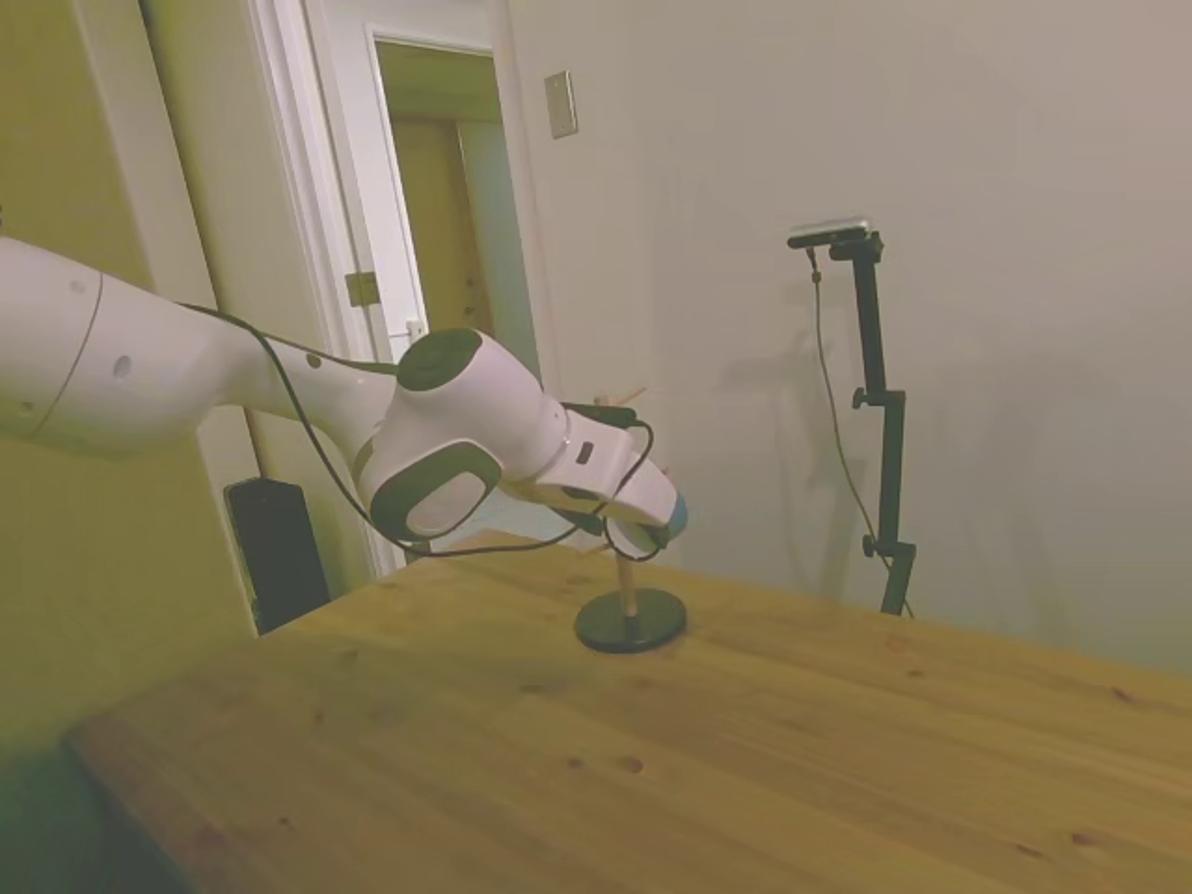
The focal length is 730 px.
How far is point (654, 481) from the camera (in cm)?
65.0
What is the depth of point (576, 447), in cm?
63.4
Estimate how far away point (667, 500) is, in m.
0.665
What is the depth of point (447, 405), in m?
0.545
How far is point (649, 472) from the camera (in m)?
0.646
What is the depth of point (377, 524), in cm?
58.0
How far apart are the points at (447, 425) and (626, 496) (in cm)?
16.9
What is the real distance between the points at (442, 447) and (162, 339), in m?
0.200
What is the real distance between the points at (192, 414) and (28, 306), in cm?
10.2
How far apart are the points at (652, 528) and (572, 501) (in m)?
0.085
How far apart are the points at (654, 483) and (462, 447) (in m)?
0.179
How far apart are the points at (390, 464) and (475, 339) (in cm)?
11.6
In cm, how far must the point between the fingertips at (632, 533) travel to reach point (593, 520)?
4.6
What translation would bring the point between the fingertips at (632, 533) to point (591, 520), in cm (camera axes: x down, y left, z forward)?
-1.4, 4.5, 0.4
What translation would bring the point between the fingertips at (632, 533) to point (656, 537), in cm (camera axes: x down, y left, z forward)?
-0.4, -2.2, -6.2
